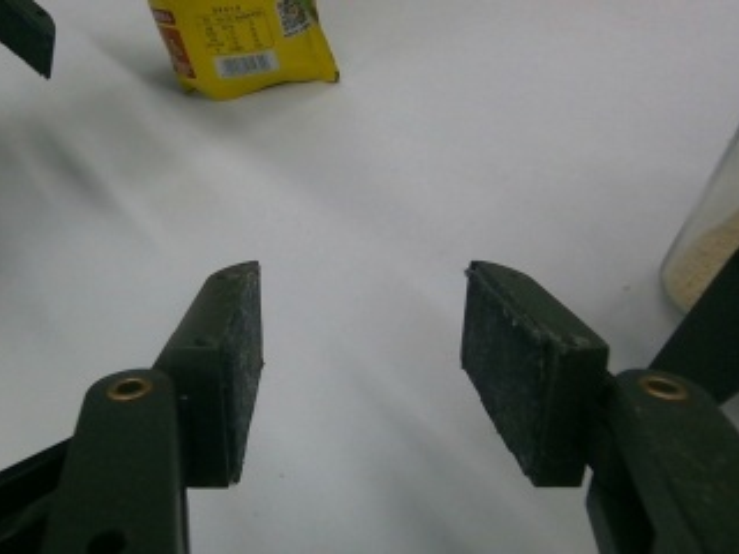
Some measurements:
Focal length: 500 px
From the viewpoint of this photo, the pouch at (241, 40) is 0.242 m away.
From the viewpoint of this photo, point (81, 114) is 0.291 m away.
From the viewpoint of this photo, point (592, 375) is 0.074 m away.
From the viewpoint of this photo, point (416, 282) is 0.188 m away.
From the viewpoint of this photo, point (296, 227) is 0.212 m away.
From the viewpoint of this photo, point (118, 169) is 0.255 m away.
